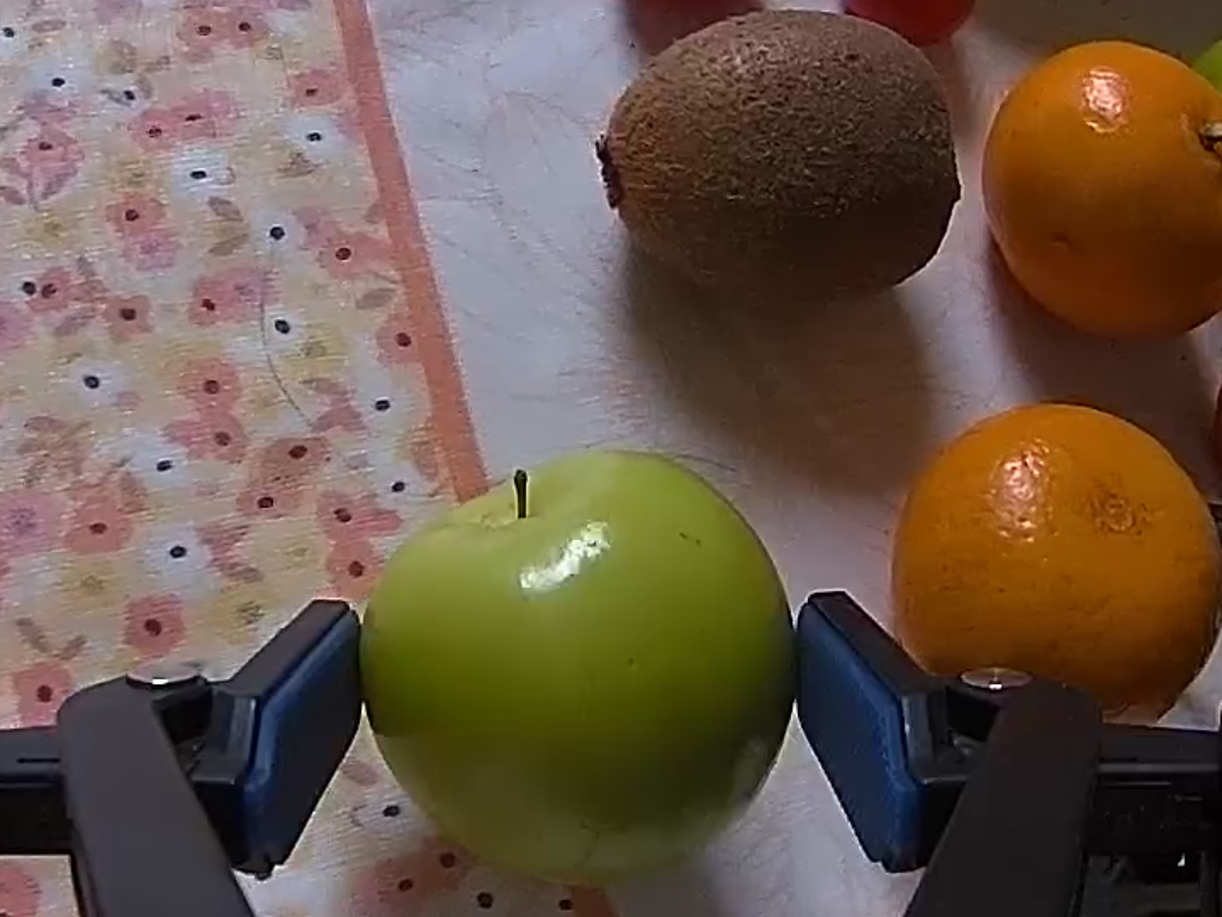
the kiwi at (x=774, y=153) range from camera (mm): 197
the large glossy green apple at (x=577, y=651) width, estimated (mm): 49
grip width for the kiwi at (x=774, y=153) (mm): 61
